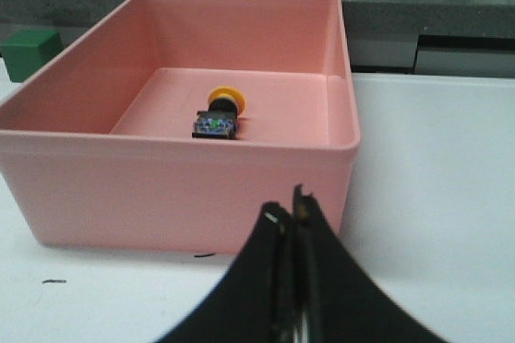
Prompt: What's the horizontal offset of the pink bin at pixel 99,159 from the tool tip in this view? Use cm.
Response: Left 11.7 cm.

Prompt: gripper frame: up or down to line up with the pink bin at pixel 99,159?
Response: Down.

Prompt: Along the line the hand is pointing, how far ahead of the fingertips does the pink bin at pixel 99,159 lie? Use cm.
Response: 15.5 cm.

